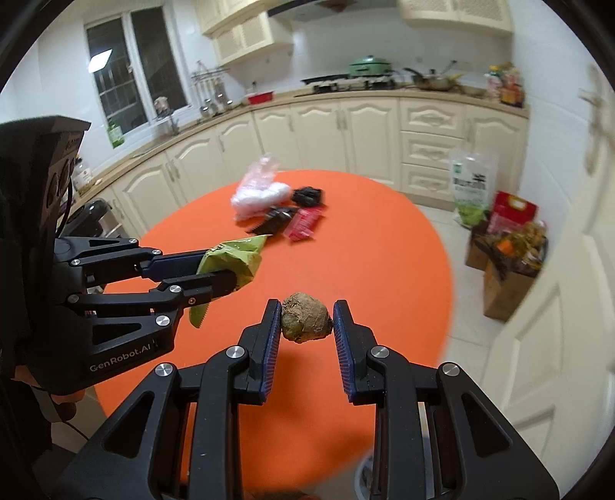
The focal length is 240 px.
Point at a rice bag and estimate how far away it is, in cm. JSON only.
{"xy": [471, 184], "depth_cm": 109.5}
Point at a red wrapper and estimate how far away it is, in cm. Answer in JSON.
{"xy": [304, 225], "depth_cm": 32.4}
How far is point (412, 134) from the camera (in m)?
1.235
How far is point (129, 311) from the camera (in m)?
0.087
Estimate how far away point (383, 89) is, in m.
1.171
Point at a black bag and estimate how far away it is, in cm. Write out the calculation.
Pixel: (308, 196)
Endpoints: (291, 197), (323, 197)
Span in pixels = 323 - 291 = 32 px
True span ~ 5.1 cm
Depth = focal length * true span / span in pixels = 240 * 5.1 / 32 = 38.2 cm
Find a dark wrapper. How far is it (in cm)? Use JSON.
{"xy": [275, 219], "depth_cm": 33.6}
